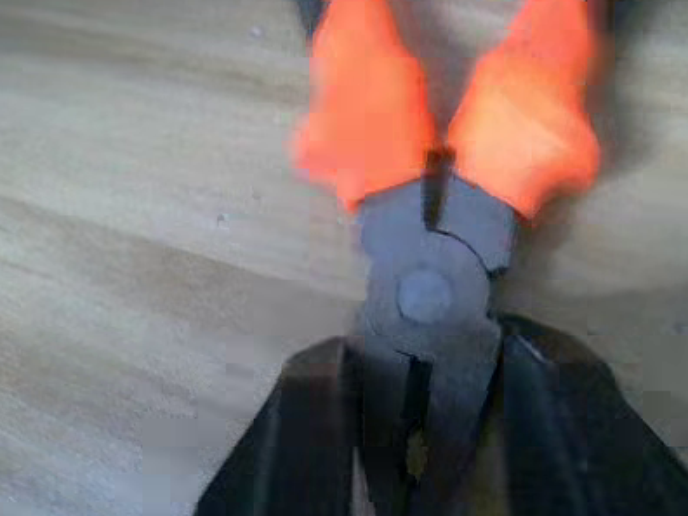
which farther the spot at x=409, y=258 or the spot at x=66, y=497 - The spot at x=66, y=497
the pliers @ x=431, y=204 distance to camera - 3.6 inches
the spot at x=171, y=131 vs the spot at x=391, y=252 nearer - The spot at x=391, y=252
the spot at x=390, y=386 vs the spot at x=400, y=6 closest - The spot at x=390, y=386
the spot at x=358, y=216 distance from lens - 3.7 inches
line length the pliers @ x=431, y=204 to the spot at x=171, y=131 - 2.1 inches
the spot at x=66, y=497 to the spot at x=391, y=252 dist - 2.9 inches
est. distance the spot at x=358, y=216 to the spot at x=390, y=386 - 0.9 inches
